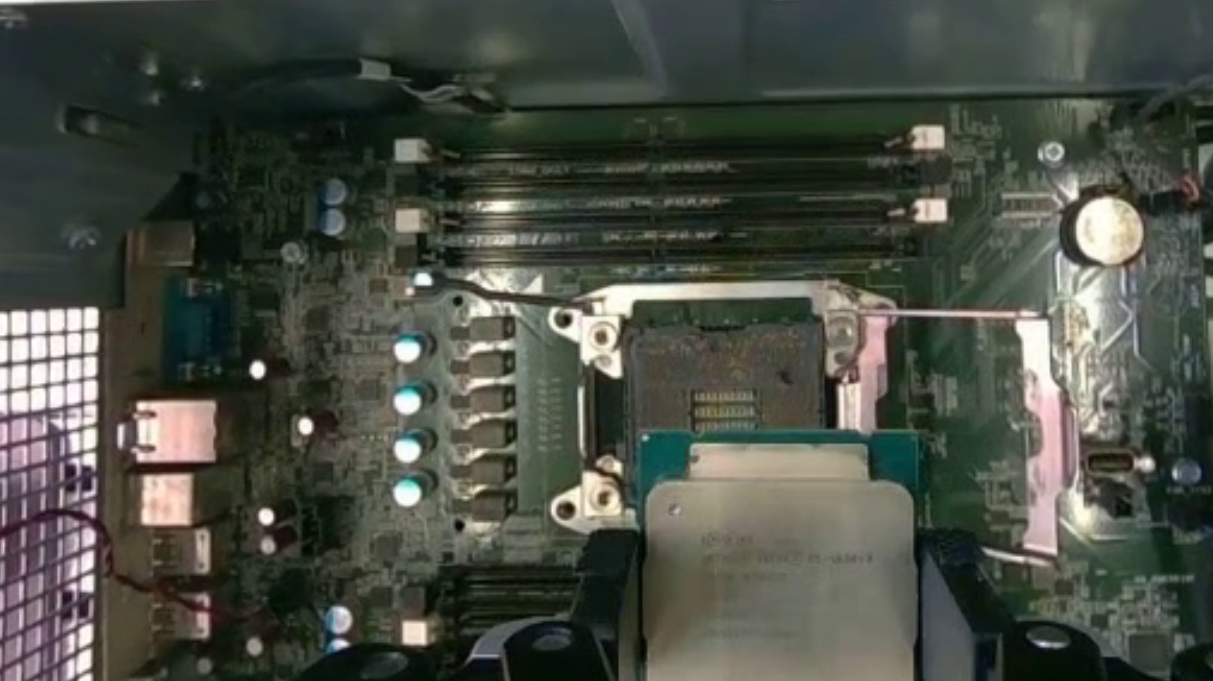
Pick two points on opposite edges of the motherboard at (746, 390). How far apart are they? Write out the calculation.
True size ≈ 29.9 cm
Edges: (155, 397), (1207, 385)
Size in pixels = √((1207 − 155)² + (397 − 385)²) = 1052 px
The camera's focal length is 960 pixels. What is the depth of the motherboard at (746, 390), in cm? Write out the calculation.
Depth = focal length × true size ÷ size in pixels = 960 × 29.9 ÷ 1052 = 27.3 cm
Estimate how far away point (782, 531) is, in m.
0.15
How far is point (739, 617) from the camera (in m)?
0.15
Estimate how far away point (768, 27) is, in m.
0.20
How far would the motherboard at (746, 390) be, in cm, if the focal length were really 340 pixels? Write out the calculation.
Depth = focal length × true size ÷ size in pixels = 340 × 29.9 ÷ 1052 = 9.7 cm
